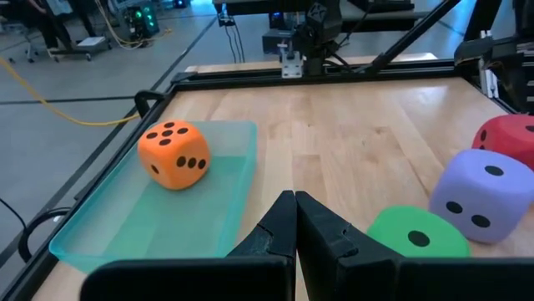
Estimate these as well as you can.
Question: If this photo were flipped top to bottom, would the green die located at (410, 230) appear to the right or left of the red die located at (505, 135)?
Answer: left

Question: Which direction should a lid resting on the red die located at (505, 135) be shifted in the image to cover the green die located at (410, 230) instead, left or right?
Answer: left

